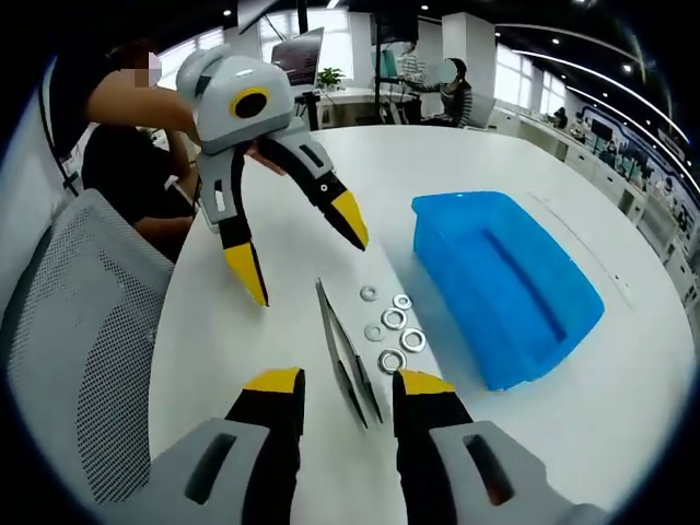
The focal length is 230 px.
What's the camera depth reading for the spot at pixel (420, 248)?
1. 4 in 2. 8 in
2
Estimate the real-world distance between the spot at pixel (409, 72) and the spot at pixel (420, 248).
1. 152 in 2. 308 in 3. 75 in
3
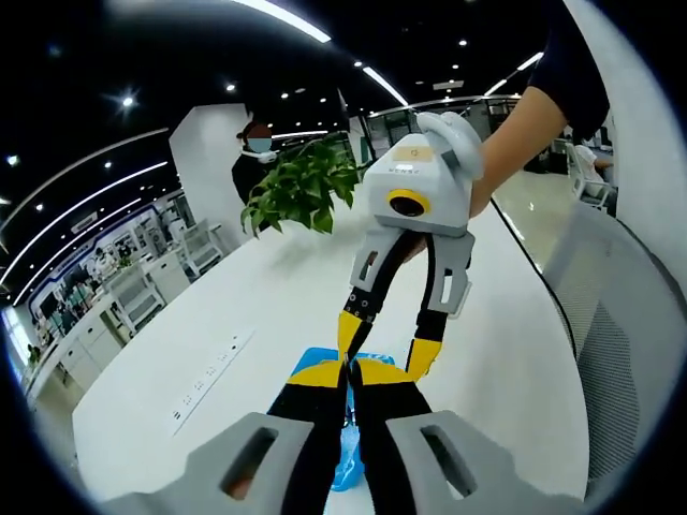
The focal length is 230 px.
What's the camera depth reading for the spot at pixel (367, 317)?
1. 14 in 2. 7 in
2
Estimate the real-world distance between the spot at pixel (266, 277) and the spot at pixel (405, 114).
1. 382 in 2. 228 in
2
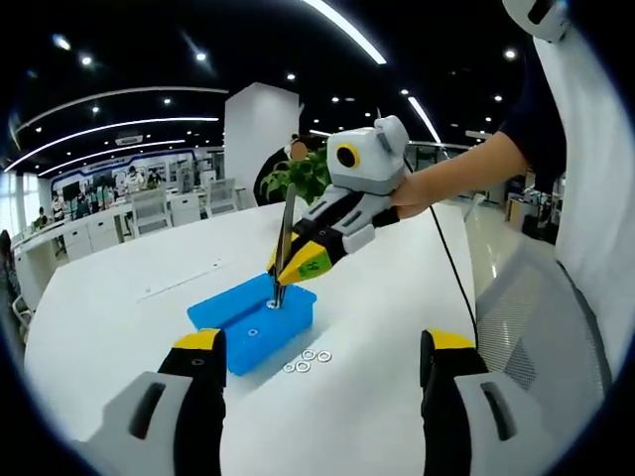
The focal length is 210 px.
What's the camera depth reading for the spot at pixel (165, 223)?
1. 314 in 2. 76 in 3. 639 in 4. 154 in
2
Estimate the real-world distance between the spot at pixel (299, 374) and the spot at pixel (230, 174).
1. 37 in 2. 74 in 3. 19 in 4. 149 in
4
